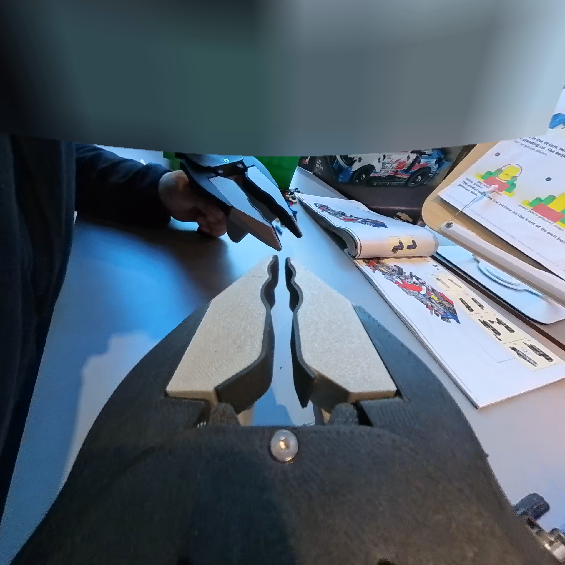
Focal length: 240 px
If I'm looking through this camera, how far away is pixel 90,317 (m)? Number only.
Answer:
0.209
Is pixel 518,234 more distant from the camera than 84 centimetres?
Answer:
No
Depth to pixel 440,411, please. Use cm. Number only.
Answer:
6.0
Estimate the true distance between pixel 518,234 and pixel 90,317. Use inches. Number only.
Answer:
22.4
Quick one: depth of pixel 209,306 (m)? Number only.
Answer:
0.095
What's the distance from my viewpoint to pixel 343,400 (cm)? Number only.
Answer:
6.4
